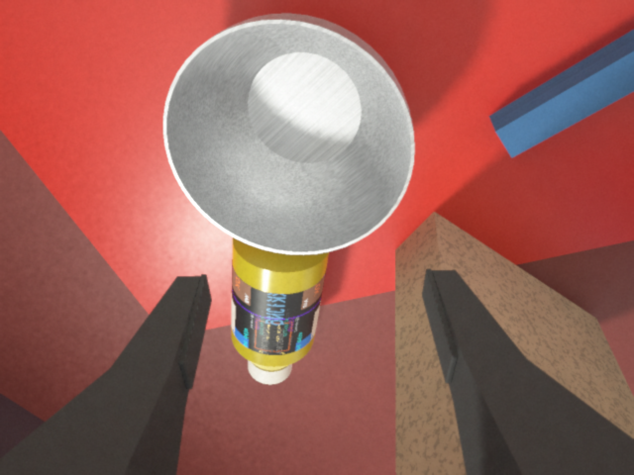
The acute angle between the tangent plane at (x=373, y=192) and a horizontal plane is 70 deg.
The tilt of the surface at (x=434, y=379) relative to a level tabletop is 90 deg.
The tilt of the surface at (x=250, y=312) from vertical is 66 deg.
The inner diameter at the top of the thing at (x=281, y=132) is 10.4 centimeters.
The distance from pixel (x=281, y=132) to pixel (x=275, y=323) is 10.3 centimeters.
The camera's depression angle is 53 deg.
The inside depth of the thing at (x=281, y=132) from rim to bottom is 4.9 centimeters.
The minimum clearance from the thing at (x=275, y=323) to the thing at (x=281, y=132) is 1.2 centimeters.
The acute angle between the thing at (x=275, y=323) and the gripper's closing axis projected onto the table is 82 deg.
